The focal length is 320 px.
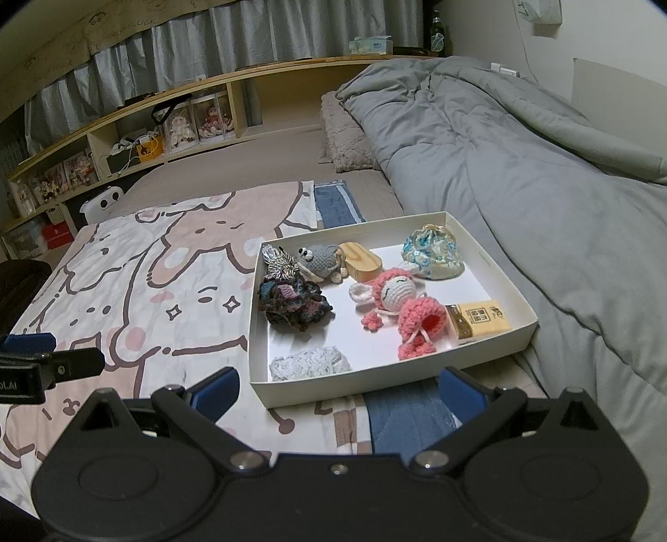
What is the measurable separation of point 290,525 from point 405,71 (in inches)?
40.31

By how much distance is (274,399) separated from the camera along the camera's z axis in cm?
29.6

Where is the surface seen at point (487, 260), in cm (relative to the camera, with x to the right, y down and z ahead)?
(20.9, -1.6, 39.5)

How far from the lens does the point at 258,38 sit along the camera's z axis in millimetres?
1158

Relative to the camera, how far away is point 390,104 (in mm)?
774

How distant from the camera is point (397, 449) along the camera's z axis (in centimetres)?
25.4

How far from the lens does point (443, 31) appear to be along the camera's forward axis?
1079mm

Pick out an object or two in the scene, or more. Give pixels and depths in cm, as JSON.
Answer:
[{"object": "white shallow box", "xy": [522, 332], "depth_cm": 29.2}, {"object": "grey crochet animal", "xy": [320, 260], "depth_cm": 43.7}, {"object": "patterned pouch", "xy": [433, 256], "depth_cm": 43.6}, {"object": "grey duvet", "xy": [526, 167], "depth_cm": 42.8}, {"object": "yellow pack", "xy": [484, 321], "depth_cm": 32.8}, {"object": "pink crochet doll", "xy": [399, 302], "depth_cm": 36.3}]

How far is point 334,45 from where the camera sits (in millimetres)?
1229

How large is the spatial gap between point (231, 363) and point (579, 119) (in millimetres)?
959

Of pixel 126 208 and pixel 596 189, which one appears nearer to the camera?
pixel 596 189

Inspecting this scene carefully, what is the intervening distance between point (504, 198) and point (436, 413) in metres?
0.322

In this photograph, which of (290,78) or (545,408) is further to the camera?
(290,78)

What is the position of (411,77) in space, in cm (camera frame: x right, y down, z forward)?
(22.5, -58.2, 79.4)

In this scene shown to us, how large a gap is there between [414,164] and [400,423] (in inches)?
20.66

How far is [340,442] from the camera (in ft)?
0.876

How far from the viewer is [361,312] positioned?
1.327ft

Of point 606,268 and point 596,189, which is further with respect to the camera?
point 596,189
